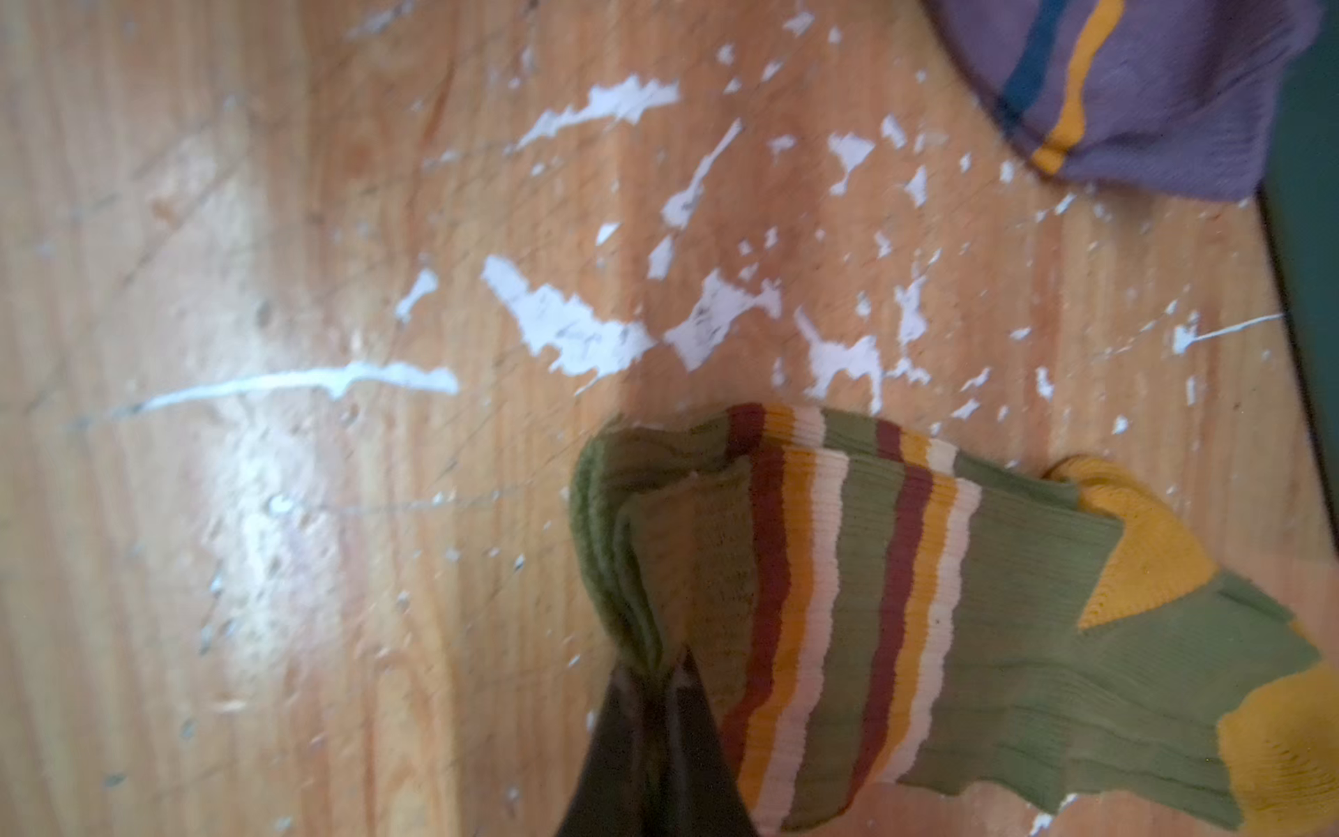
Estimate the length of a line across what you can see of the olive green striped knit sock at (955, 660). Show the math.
Physical span ≈ 10.8 cm
Opposite edges: (955, 793), (956, 448)
Span in pixels = √((956 − 955)² + (793 − 448)²) = 345 px
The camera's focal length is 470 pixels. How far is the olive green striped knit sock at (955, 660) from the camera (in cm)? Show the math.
Distance from the camera = focal length × physical span / span in pixels = 470 × 10.8 / 345 = 14.7 cm
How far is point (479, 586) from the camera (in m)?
0.101
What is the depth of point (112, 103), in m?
0.076
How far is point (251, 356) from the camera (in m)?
0.084
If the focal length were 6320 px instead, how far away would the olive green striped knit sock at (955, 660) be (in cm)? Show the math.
Distance from the camera = focal length × physical span / span in pixels = 6320 × 10.8 / 345 = 197.8 cm
